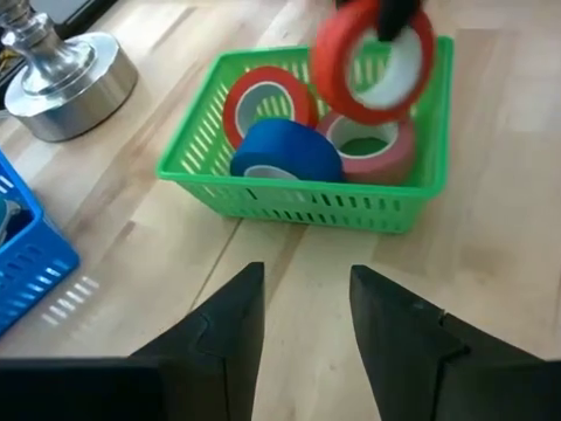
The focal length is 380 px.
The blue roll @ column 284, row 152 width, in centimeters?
3.2 centimeters
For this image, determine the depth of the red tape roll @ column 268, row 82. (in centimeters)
24.2 centimeters
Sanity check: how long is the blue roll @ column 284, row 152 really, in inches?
2.1 inches
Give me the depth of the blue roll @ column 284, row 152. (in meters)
0.196 meters
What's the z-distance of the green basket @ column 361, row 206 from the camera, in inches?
7.5 inches
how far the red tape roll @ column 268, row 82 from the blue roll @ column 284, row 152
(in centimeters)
7.1 centimeters
